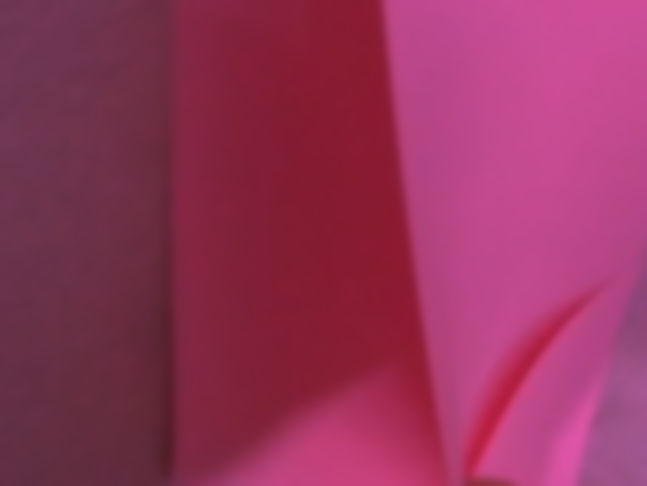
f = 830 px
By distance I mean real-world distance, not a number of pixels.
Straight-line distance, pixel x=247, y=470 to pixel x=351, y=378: 0.6 in.
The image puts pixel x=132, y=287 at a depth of 3.1 in.
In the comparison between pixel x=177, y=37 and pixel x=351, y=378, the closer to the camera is pixel x=177, y=37.
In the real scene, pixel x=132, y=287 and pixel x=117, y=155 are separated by 0.5 in, point to point.
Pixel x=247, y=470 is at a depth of 4.0 in.
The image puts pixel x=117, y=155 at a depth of 2.8 in.
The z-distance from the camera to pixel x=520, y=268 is 4.8 in.
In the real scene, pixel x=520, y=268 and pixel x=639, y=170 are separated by 1.3 in, point to point.
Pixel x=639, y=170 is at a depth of 5.3 in.
